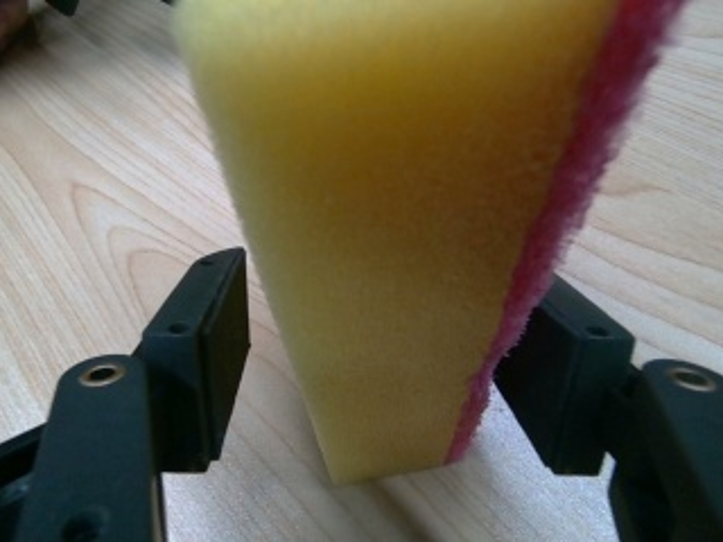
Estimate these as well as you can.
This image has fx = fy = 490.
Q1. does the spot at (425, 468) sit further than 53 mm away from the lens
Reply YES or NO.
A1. YES

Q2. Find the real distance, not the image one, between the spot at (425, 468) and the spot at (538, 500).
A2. 25 mm

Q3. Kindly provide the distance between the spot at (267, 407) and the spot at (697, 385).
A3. 91 mm

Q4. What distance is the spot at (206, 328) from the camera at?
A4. 72 mm

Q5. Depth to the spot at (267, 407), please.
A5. 125 mm

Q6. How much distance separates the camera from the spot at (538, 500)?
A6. 110 mm

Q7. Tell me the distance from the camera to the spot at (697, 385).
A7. 67 mm

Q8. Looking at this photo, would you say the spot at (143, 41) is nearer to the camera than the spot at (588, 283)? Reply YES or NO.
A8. NO

